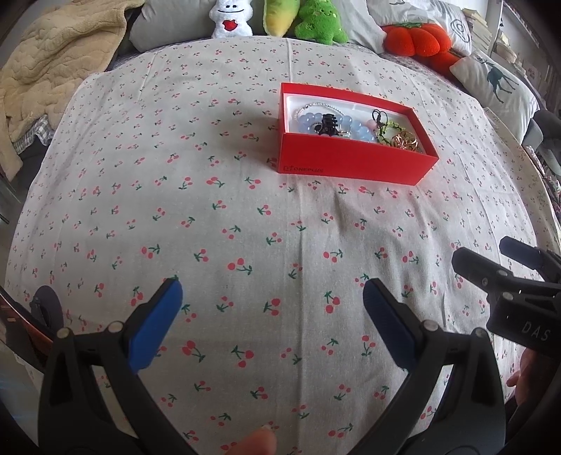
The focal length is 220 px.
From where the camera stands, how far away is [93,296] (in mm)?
140

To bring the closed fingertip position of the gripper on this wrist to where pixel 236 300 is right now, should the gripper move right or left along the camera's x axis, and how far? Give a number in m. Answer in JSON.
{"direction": "left", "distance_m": 0.025}

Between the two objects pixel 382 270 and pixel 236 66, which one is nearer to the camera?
pixel 382 270

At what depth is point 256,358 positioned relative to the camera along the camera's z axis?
0.127 m

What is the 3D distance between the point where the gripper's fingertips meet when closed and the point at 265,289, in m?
0.032

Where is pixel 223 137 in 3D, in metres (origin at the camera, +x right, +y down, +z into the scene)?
(-0.055, -0.097, 0.234)

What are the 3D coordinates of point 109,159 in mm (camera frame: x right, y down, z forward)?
(-217, -83, 222)

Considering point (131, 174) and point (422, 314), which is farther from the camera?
point (131, 174)

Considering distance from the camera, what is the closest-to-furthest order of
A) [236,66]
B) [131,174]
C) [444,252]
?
1. [444,252]
2. [131,174]
3. [236,66]

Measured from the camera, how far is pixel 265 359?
0.416 ft

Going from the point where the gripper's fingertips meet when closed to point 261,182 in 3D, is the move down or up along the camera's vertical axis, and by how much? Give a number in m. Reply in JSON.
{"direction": "up", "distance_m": 0.072}

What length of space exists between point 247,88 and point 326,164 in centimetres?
19.9

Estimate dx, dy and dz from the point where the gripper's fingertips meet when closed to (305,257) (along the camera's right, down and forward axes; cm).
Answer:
(2.8, -0.5, 4.1)

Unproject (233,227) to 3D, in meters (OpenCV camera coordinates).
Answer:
(-0.031, 0.006, 0.178)

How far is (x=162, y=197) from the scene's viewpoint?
0.190 m

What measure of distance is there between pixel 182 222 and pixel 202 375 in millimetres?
127

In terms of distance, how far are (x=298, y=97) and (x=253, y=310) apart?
22.4 cm

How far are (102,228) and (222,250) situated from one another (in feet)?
0.445

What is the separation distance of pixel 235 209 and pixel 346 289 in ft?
0.380

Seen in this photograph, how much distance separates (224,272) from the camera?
0.531 ft

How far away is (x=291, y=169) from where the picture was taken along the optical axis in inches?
8.51

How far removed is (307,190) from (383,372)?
177mm

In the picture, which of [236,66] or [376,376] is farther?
[236,66]

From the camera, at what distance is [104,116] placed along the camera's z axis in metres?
0.298

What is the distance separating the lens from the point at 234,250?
170 millimetres

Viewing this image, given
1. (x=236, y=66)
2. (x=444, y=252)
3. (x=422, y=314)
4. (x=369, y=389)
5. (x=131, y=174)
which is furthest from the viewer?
(x=236, y=66)

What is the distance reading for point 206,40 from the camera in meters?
0.340
